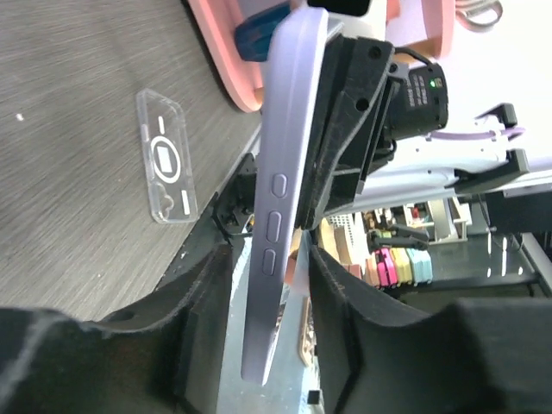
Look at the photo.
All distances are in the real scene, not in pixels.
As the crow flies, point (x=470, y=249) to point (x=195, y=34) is 544.9 cm.
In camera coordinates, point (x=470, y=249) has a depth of 498.3 cm.
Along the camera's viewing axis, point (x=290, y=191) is 10.5 cm out.
